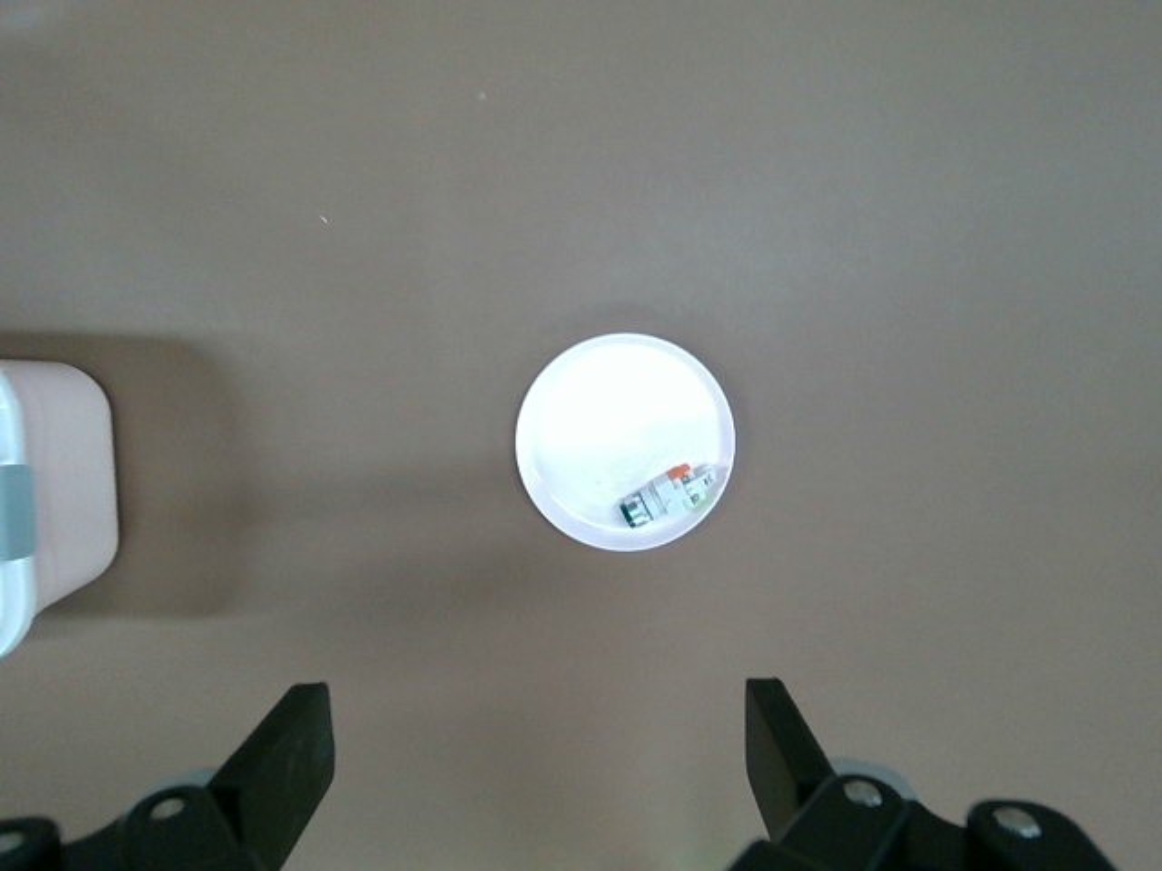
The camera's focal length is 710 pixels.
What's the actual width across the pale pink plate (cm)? 18.6
